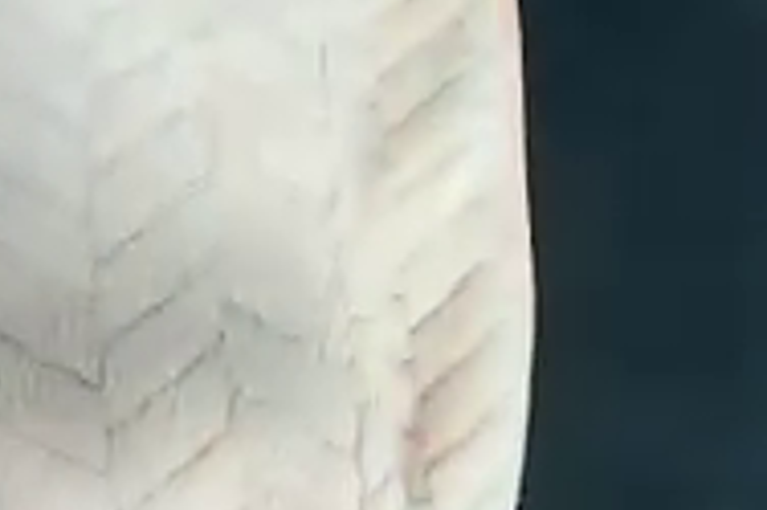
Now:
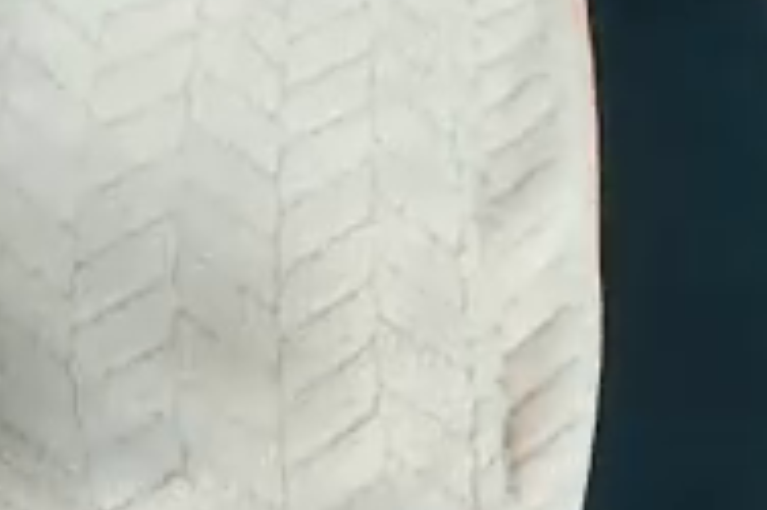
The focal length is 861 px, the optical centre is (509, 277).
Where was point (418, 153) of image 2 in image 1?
[281, 80]
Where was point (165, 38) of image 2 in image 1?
out of view
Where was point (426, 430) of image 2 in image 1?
[304, 435]
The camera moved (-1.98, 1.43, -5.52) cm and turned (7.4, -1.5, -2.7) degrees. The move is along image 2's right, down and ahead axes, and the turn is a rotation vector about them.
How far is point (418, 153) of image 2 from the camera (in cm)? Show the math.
In image 1: (281, 80)
Lens distortion: too large to triangulate
Estimated depth ≈ 25.7 cm
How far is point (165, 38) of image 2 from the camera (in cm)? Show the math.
In image 1: out of view, so can't triangulate
Estimated depth ≈ 21.1 cm
